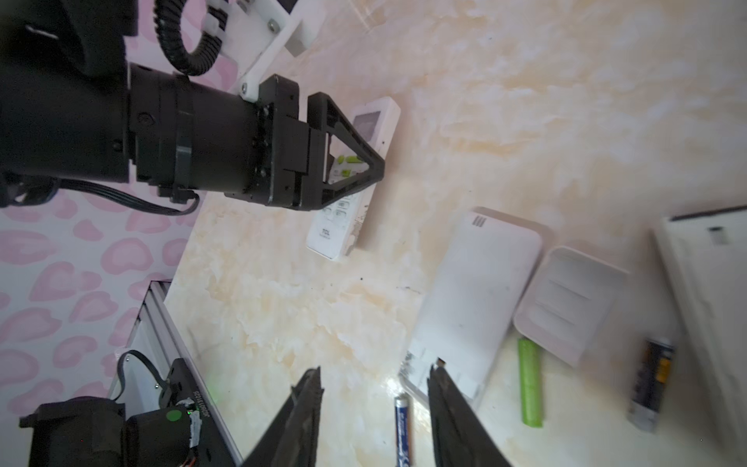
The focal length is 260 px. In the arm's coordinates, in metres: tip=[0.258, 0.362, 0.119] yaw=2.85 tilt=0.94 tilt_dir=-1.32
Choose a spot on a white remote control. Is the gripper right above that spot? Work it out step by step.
White remote control: pixel (338, 221)
Spot straight below the gripper: (452, 355)
Gap right in the picture ≈ -0.082 m
Gap up in the picture ≈ 0.095 m
Picture right, in the arm's axes = (cos(yaw), sin(yaw)) = (cos(2.85), sin(2.85)) = (-0.958, 0.287)
Picture up, in the arm's axes = (-sin(yaw), cos(yaw)) = (-0.287, -0.958)
Move = gap right × picture right + gap up × picture up = -0.082 × (-0.958, 0.287) + 0.095 × (-0.287, -0.958) = (0.051, -0.115) m
Target = tip + move = (0.258, 0.362) + (0.051, -0.115) = (0.309, 0.247) m
Distance to move = √(0.051² + (-0.115)²) = 0.126 m
Lined up (within 0.02 m)? 0.126 ≥ 0.02, so no
